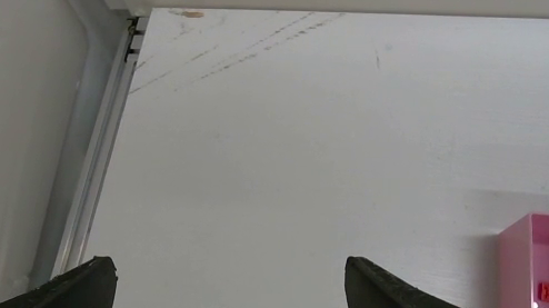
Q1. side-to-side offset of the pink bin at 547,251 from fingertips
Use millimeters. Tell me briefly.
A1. 294 millimetres right or so.

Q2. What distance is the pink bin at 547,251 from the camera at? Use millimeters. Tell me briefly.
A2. Roughly 407 millimetres from the viewpoint.

